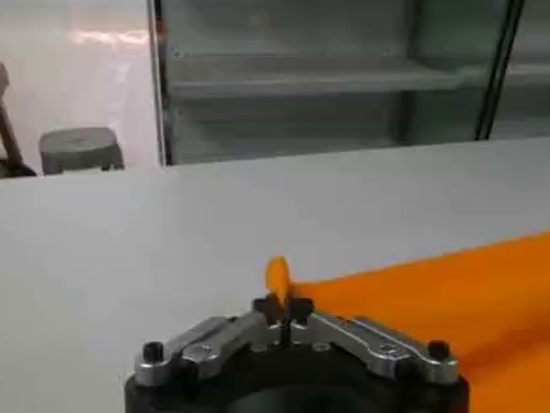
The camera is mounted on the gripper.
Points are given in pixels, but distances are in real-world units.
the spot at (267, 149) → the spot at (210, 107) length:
27.1cm.
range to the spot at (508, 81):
136.9cm.
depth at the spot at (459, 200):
43.8cm.
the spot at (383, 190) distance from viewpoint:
45.3cm.
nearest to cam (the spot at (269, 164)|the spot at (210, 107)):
The spot at (269, 164).
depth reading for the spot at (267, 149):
164.3cm.
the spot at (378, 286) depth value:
29.3cm.
